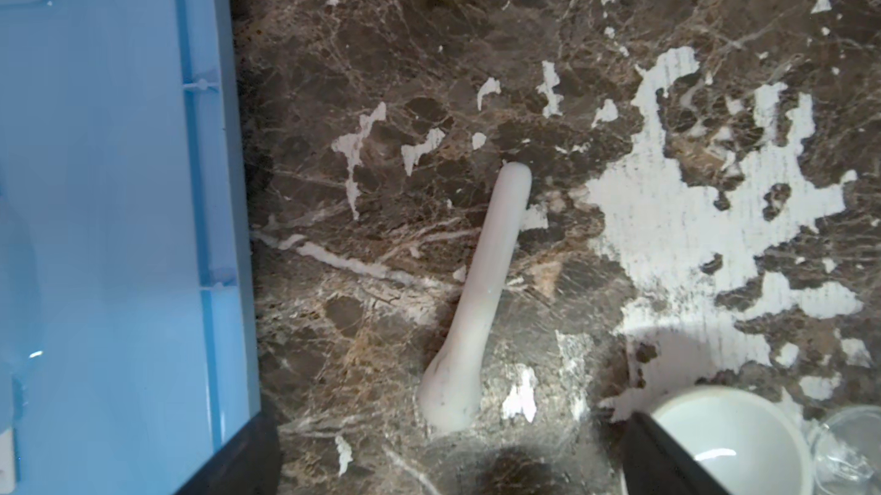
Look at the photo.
Taking the white pestle at (448, 393) as the reference point, is the lid at (65, 349) to the right or to the left in the picture? Answer: Left.
As seen from the wrist camera, should the white cup at (744, 442) be pushed left or right so that it lines up with the gripper? Answer: Left.
Up or down in the image: which way must the lid at (65, 349) move to reach the white cup at (744, 442)? Answer: Down.
